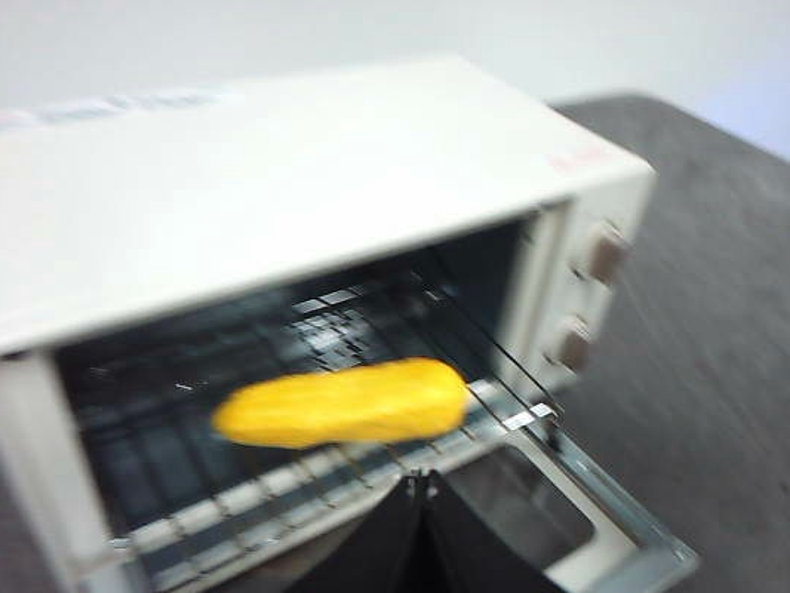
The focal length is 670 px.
Input: Can you confirm the jaws are lined up with the corn @ (340, 405) to within 5 centimetres? Yes or no?
Output: no
